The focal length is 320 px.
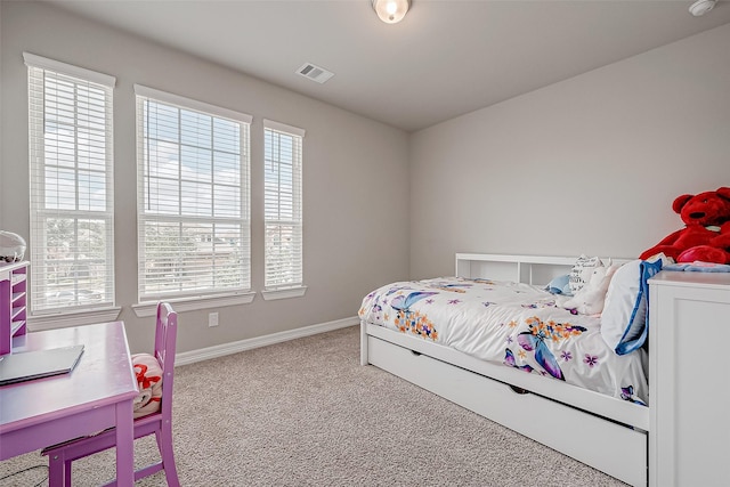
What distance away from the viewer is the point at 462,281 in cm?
327

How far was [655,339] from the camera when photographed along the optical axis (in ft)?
4.23

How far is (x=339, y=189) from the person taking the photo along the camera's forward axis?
12.7 ft

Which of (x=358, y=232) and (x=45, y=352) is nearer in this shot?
(x=45, y=352)

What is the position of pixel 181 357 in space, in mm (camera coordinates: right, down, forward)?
(-1599, 996, 2785)

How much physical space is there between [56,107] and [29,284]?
4.05 ft

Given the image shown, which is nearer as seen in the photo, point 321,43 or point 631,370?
point 631,370

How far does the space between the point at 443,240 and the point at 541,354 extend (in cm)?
270

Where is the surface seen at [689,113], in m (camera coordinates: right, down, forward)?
(2.56, -1.03, 2.52)

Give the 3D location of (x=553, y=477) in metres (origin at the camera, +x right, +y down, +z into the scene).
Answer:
(0.88, 1.08, 1.48)

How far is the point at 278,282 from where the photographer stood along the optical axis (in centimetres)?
341

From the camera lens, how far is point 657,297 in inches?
50.5

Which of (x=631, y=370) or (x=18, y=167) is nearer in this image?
(x=631, y=370)

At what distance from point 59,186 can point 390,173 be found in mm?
3398

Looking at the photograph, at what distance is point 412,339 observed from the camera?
241 cm

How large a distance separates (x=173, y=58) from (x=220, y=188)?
1.14 m

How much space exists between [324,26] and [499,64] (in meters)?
1.60

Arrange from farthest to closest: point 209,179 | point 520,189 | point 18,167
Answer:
1. point 520,189
2. point 209,179
3. point 18,167

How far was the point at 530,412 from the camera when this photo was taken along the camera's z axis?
176cm

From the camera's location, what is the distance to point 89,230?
2.36 metres

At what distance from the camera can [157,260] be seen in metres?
2.67

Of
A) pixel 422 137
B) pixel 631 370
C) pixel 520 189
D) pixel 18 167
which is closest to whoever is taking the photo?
pixel 631 370

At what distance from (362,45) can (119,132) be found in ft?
6.69
